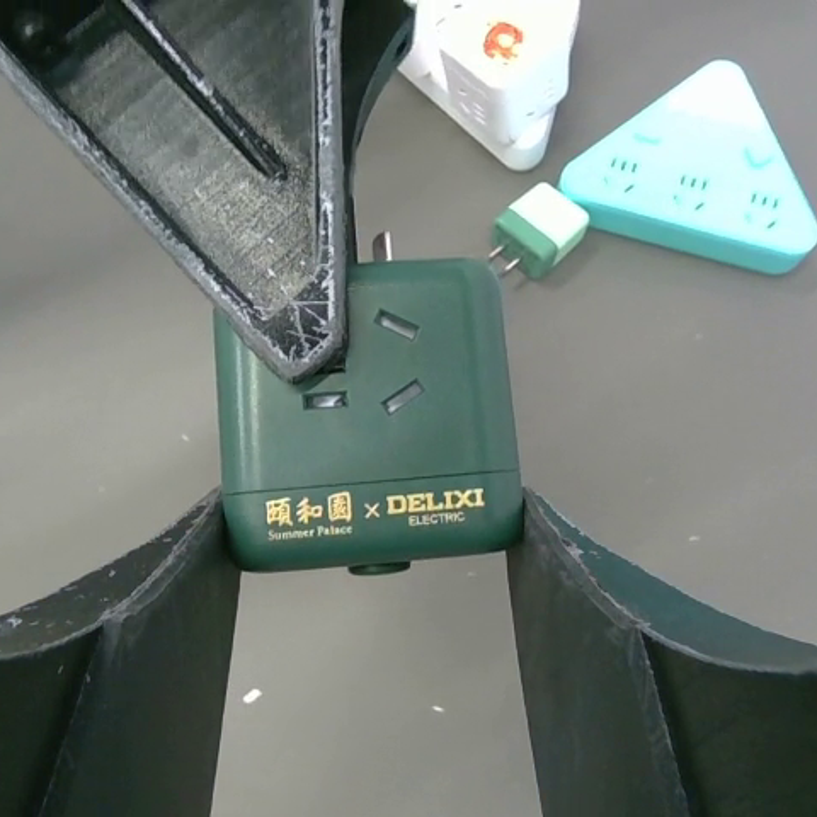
What is the position of the dark green cube plug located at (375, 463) in m, measured from the camera along the axes x forward, y right, z up?
[0.127, -0.004, -0.009]
Report x, y, z in m for the white power strip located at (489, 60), relative to the camera, with axes x forward, y right, z up.
[0.363, 0.051, 0.194]
